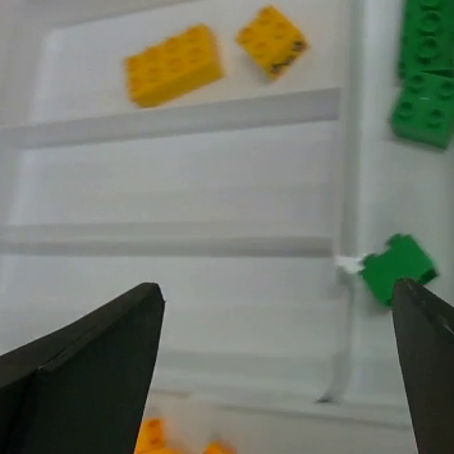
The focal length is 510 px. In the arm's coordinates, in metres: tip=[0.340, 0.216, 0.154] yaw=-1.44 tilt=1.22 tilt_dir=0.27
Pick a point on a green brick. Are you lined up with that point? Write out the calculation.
Green brick: pixel (426, 110)
Spot straight below the gripper: (371, 334)
Gap right in the image ~ 0.040 m
Gap up in the image ~ 0.108 m
Image right, in the arm's axes = (cos(yaw), sin(yaw)) = (cos(-1.44), sin(-1.44)) = (0.130, -0.991)
Image up, in the arm's axes = (-sin(yaw), cos(yaw)) = (0.991, 0.130)
Move = gap right * image right + gap up * image up = 0.040 * (0.130, -0.991) + 0.108 * (0.991, 0.130) = (0.112, -0.026) m
New position = tip + move = (0.340, 0.216) + (0.112, -0.026) = (0.452, 0.190) m
Distance to move = sqrt(0.112**2 + (-0.026)**2) = 0.115 m
Lined up (within 0.02 m)? 0.115 >= 0.02, so no
